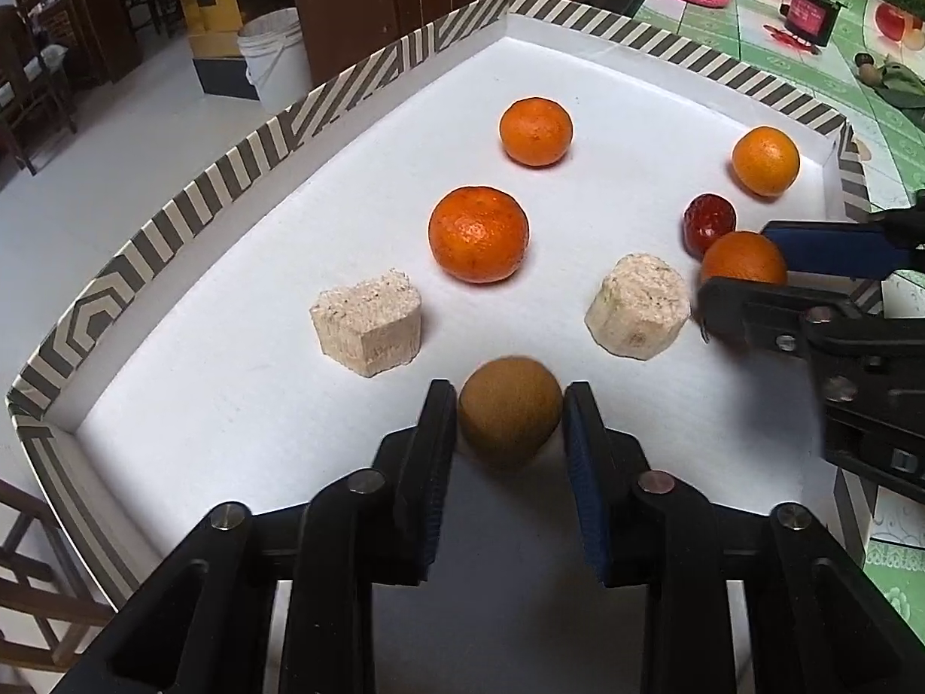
Prompt: What's the grasp width for the brown round fruit at column 510, row 404? Round it.
Response: 3 centimeters

Prompt: What's the straight distance from the white bucket at column 272, row 41 over to the brown round fruit at column 510, row 404? Round it.
Response: 179 centimeters

Prompt: Which is further off, the tray at column 209, row 397 or the white bucket at column 272, row 41?
Response: The white bucket

Prompt: What depth does the camera see the brown round fruit at column 510, row 404 at? Round it.
Response: 11 centimeters

